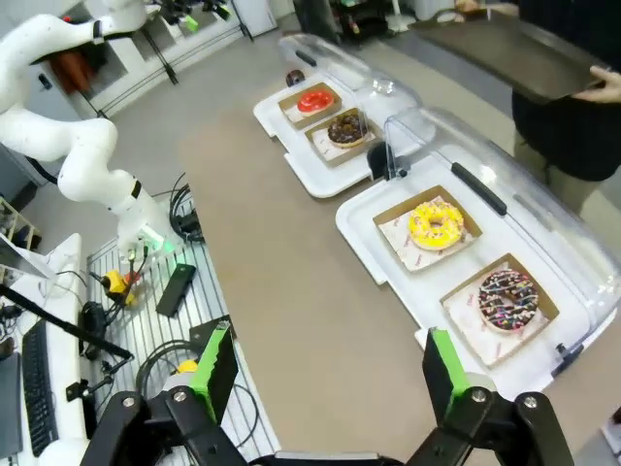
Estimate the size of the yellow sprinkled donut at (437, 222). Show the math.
Real span ≈ 9.1 cm
Opposite edges: (409, 225), (463, 225)
Span in the image = 463 - 409 = 54 px
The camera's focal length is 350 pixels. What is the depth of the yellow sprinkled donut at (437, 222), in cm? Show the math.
Distance = focal length * real span / span in the image = 350 * 9.1 / 54 = 59.0 cm
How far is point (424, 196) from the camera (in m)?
0.61
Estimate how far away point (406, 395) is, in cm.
45.7
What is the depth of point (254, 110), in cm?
92.9
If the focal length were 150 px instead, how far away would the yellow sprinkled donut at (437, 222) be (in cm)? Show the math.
Distance = focal length * real span / span in the image = 150 * 9.1 / 54 = 25.3 cm
